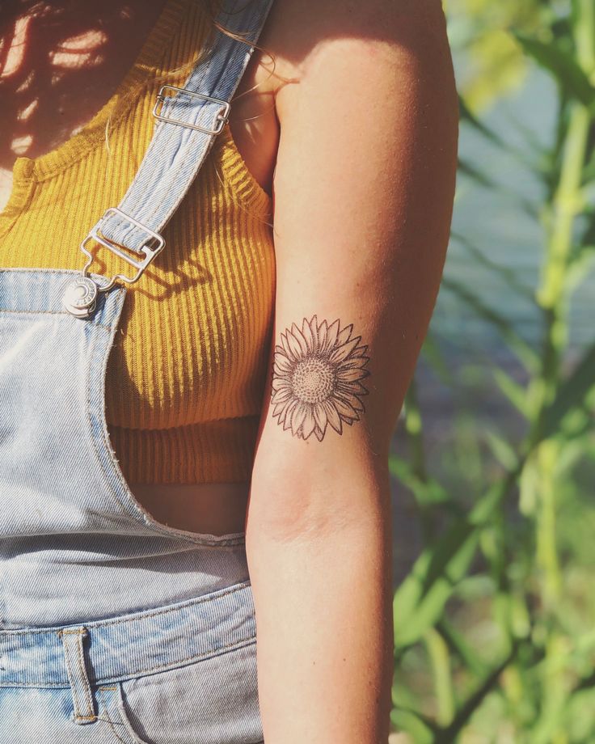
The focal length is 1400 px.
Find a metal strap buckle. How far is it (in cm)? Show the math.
Position in the image: (120, 251)
Edge pixels: (81, 246), (161, 251)
Span in the image = √((161 - 81)² + (251 - 246)²) = 80 px
True span ≈ 4.7 cm
Distance from the camera = focal length · true span / span in the image = 1400 · 4.7 / 80 = 82.2 cm
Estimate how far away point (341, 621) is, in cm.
82.4
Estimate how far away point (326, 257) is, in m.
0.81
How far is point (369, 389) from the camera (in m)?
0.85
